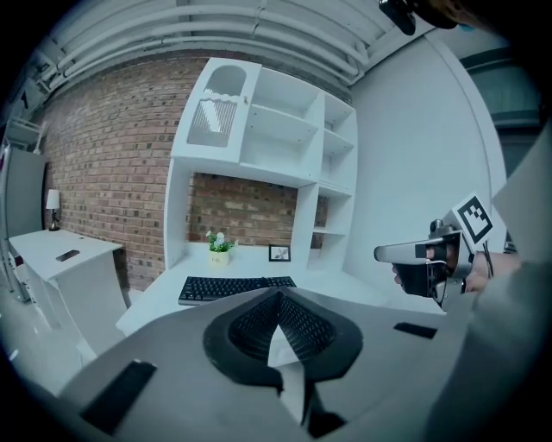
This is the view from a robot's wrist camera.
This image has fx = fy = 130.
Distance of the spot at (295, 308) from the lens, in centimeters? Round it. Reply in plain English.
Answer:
I'd say 8cm.
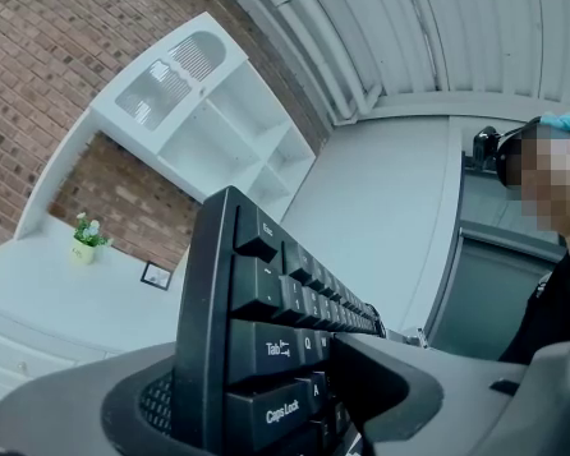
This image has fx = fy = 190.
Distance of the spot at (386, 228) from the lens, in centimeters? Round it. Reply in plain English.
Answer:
I'd say 109cm.
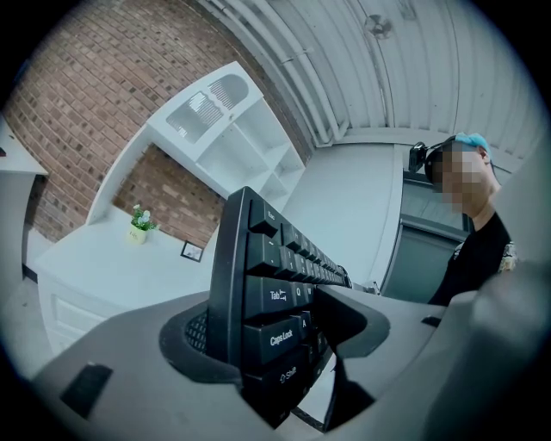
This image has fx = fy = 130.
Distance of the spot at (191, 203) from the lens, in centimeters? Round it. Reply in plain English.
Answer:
I'd say 85cm.
